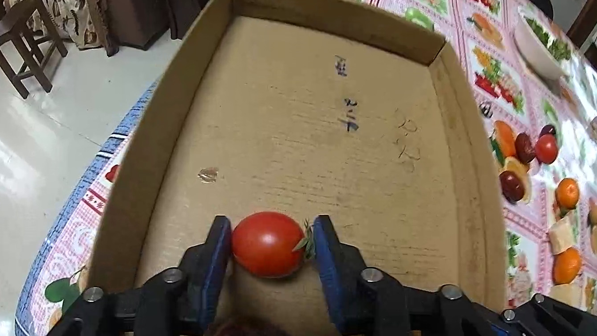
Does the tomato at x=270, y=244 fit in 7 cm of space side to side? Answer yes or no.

Yes

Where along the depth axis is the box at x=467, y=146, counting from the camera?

Approximately 16.2 cm.

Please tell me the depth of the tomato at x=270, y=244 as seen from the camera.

Maybe 10.1 cm.

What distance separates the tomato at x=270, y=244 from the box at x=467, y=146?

Looks like 16.1 cm.

